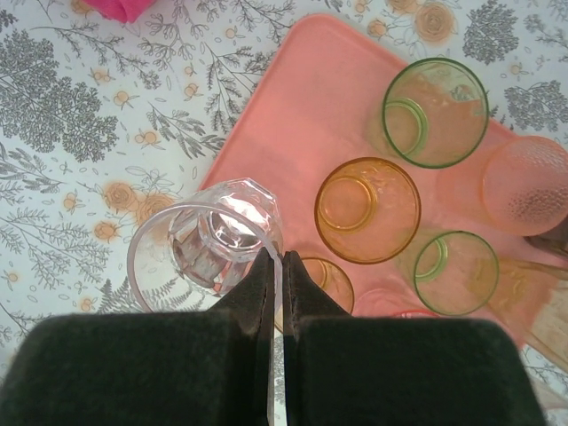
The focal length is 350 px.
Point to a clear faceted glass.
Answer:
(209, 244)

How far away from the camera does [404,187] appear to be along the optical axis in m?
0.282

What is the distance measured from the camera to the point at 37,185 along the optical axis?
34.9 cm

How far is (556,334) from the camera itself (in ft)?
1.234

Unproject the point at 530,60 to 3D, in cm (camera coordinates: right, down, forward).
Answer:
(25.1, -15.5, 35.5)

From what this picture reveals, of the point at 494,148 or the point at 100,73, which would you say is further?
the point at 100,73

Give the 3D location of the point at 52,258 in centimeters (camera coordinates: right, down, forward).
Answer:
(-24.0, 4.9, 35.6)

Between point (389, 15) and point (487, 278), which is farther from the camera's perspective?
point (389, 15)

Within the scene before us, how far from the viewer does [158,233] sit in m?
0.173

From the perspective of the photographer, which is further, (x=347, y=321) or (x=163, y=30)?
(x=163, y=30)

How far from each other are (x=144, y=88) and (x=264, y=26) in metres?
0.134

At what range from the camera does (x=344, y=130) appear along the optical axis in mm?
352

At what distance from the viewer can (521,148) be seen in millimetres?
262

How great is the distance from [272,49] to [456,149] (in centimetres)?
19.9

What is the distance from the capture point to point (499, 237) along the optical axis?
14.41 inches

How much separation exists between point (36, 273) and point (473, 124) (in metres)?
0.437

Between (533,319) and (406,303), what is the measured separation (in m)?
0.138

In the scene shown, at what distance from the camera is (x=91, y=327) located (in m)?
0.035
